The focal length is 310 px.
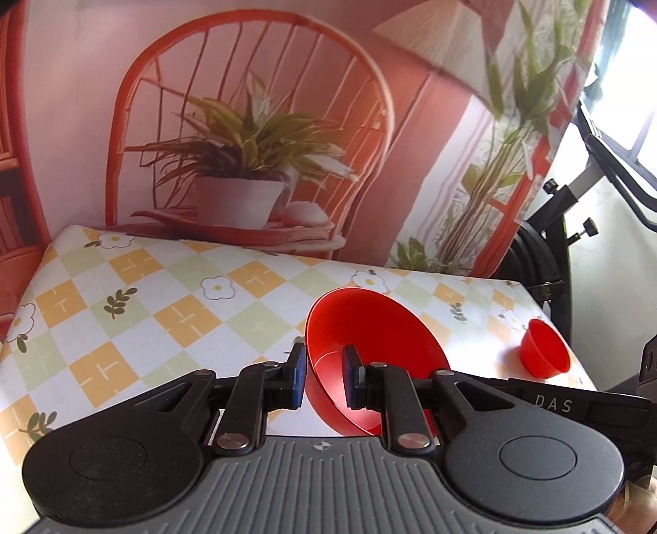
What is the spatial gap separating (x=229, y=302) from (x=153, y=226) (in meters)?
0.21

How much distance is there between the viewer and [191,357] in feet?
0.90

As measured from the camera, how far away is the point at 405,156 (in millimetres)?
480

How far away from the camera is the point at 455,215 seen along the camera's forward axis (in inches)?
24.57

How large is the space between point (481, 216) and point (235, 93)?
1.941 ft

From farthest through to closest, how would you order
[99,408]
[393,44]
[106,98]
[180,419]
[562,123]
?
[562,123], [393,44], [106,98], [99,408], [180,419]

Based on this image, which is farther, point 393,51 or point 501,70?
point 501,70

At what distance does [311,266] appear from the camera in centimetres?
44.3

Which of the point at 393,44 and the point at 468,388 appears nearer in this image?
the point at 468,388

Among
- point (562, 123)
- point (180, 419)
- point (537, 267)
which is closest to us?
point (180, 419)

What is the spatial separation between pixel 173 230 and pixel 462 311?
49.0 centimetres

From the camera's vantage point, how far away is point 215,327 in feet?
1.02

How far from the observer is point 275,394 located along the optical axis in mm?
96

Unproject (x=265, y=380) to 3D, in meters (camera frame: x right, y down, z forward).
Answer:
(-0.019, 0.034, 0.096)

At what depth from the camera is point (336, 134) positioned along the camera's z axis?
1.361 feet

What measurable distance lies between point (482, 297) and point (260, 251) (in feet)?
1.37

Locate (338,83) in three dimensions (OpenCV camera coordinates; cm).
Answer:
(2.3, -25.6, 34.8)

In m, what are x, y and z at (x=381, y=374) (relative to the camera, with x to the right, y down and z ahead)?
(0.021, 0.034, 0.103)

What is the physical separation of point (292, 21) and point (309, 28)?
23mm

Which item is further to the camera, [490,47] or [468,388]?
[490,47]

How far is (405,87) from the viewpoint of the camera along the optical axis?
376 millimetres

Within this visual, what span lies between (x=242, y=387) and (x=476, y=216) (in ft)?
2.30

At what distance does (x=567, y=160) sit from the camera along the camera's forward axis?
2.596 ft
